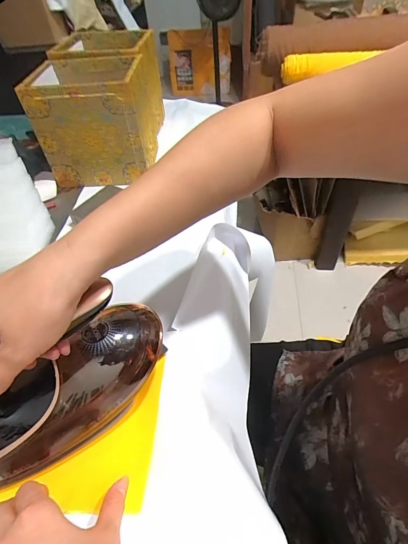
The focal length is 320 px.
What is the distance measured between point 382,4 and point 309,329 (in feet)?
3.574

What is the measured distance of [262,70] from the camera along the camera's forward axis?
97.7 centimetres

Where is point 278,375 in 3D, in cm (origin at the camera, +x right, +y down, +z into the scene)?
(10.3, 14.3, 44.4)

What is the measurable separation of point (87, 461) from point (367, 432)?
250 mm

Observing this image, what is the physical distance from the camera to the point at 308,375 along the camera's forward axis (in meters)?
0.436

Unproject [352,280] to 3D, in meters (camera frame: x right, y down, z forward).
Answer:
(0.630, 0.034, 1.362)

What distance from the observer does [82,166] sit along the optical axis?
607 mm

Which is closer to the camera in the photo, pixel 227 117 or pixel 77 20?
pixel 227 117

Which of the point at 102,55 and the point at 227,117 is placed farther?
the point at 102,55

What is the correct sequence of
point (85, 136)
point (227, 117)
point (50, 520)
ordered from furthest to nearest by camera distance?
point (85, 136) > point (227, 117) > point (50, 520)

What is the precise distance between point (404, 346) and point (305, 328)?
1065mm

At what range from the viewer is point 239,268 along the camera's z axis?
50.6cm

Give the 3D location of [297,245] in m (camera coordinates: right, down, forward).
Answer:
(0.392, -0.112, 1.354)

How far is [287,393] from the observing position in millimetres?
426

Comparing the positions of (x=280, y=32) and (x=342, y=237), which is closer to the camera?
(x=280, y=32)

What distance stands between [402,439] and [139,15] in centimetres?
186.7

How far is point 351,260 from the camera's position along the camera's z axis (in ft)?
4.596

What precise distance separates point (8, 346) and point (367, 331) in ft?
0.820

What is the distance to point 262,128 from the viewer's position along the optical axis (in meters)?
0.281

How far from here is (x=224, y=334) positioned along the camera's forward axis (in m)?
0.398

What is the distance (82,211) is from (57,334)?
370mm

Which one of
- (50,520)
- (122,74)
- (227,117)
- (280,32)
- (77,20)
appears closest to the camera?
(50,520)

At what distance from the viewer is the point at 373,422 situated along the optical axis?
0.212 m
